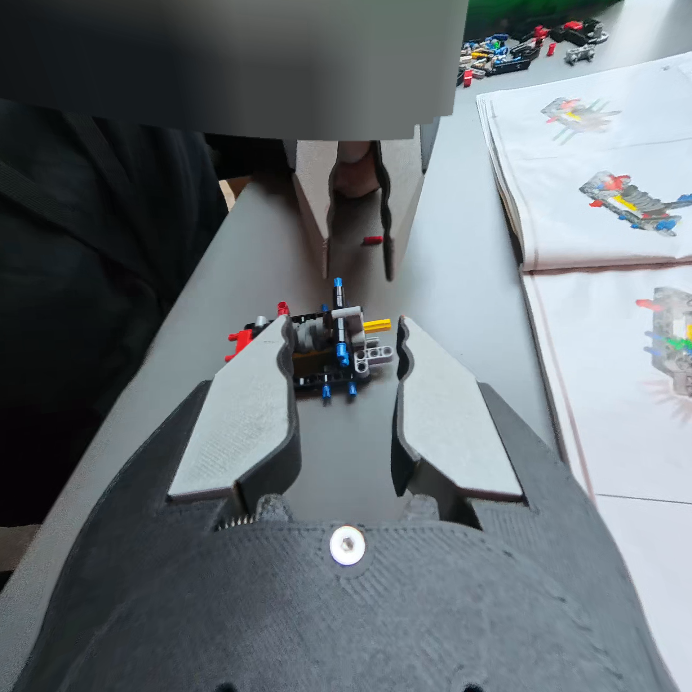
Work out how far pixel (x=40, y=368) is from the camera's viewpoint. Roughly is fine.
0.18m
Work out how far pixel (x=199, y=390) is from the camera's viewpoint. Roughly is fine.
0.09m
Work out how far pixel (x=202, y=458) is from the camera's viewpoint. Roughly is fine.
0.07m
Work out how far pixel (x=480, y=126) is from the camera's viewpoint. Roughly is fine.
0.29m
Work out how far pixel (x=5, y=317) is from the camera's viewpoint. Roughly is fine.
0.16m
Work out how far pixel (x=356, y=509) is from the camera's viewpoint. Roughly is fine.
0.15m
